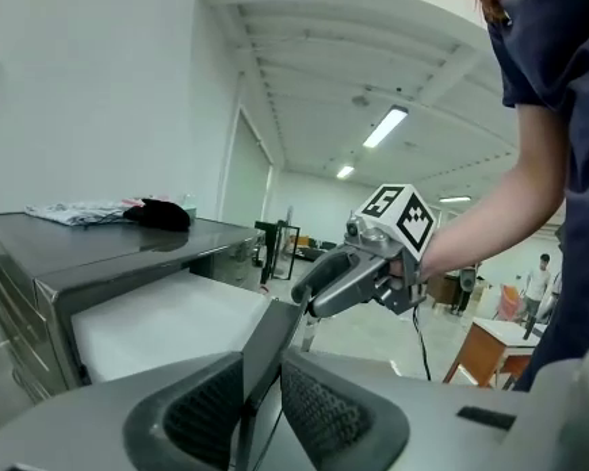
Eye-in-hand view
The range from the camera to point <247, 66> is 202 centimetres.
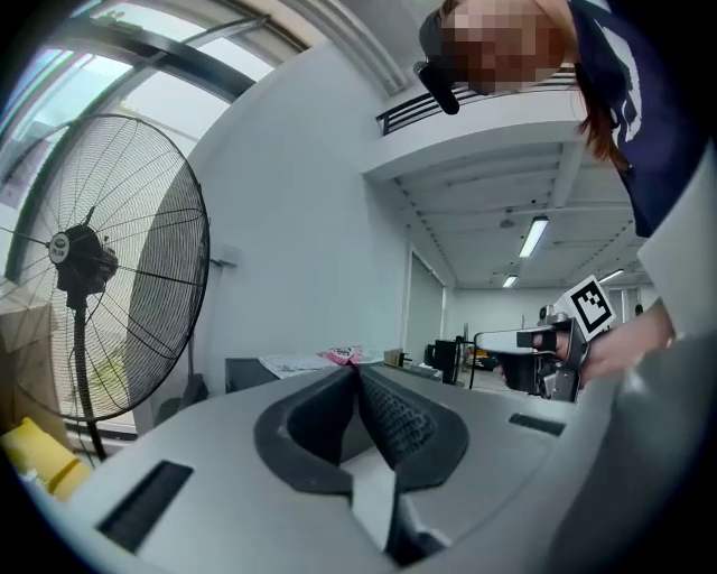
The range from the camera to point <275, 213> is 89 centimetres.
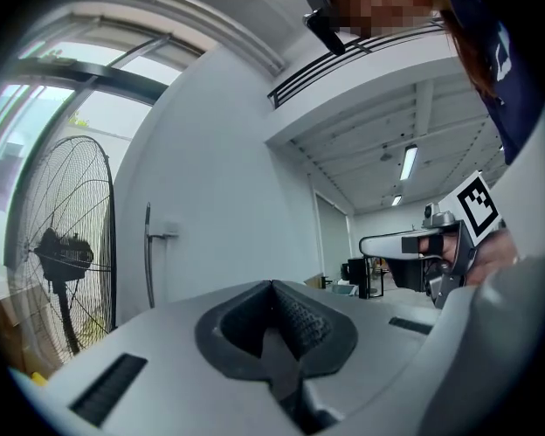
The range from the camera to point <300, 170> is 229 centimetres.
